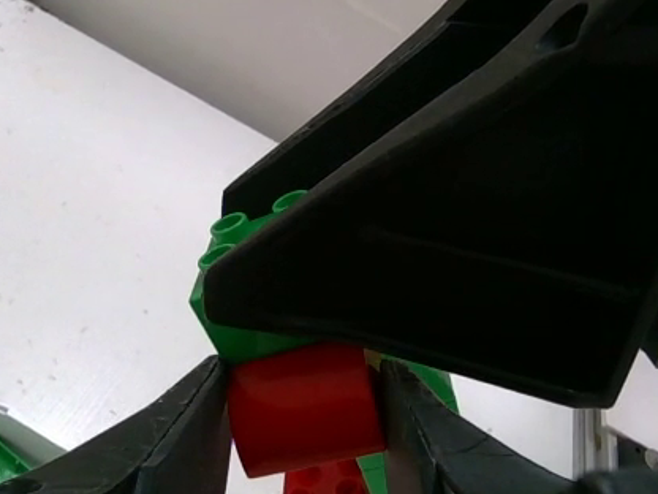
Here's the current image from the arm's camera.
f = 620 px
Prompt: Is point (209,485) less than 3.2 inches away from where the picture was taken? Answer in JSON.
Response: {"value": false}

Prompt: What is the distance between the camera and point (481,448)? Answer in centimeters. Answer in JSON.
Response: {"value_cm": 8.6}

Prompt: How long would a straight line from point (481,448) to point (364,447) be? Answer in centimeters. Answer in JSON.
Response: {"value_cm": 4.7}

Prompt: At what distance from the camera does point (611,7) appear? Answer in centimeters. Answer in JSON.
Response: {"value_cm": 8.6}

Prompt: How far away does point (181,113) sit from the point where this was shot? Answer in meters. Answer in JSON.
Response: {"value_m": 0.642}

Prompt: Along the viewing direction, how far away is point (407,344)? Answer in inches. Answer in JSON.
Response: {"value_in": 4.8}

